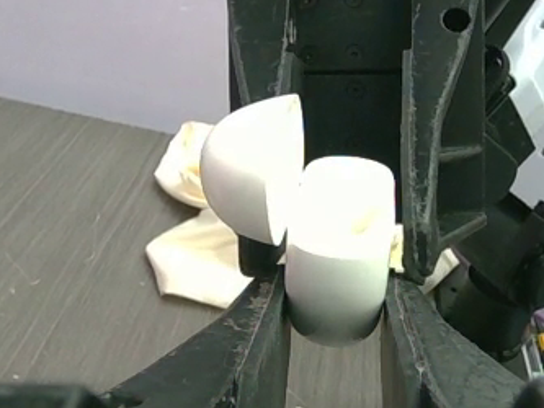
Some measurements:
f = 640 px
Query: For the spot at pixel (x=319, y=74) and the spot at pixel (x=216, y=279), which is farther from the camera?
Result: The spot at pixel (x=216, y=279).
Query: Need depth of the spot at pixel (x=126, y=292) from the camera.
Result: 20.7 inches.
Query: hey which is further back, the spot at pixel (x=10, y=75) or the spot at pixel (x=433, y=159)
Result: The spot at pixel (x=10, y=75).
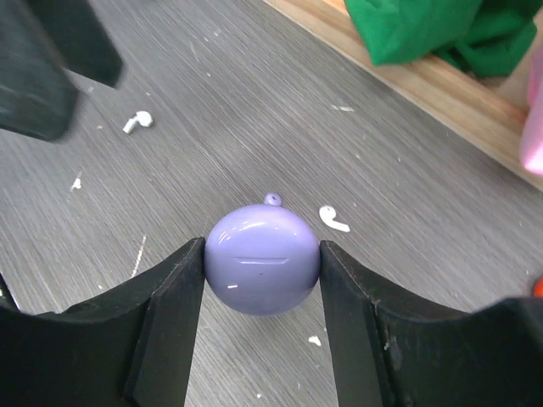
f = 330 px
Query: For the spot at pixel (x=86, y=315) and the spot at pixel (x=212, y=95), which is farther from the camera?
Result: The spot at pixel (x=212, y=95).
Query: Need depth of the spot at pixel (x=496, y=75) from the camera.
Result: 13.6 inches.
